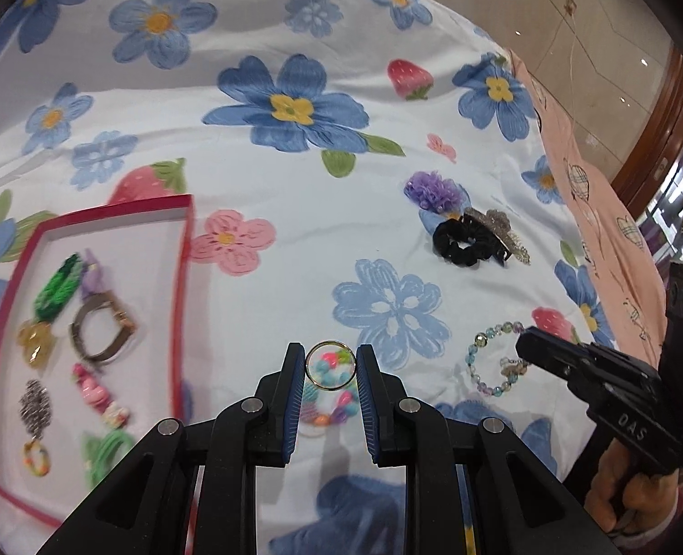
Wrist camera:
farther item, the spot at pixel <519, 267> vs the spot at pixel <524, 302>	The spot at pixel <519, 267>
direct distance the spot at pixel <440, 132>–the spot at pixel <524, 302>	421 millimetres
farther of the spot at pixel <235, 231> and the spot at pixel <440, 132>	The spot at pixel <440, 132>
farther from camera (the spot at pixel <211, 176> vs the spot at pixel <270, 334>)	The spot at pixel <211, 176>
the spot at pixel <143, 209> depth value	224 millimetres
the spot at pixel <519, 267> / the spot at pixel <235, 231> distance	375 millimetres
direct distance the spot at pixel <143, 209>–the spot at pixel <270, 334>	184 millimetres
